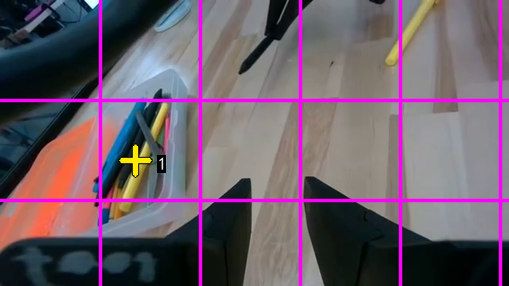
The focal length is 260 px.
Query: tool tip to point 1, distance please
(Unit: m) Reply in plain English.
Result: The gap from the gripper tips to point 1 is around 0.24 m.
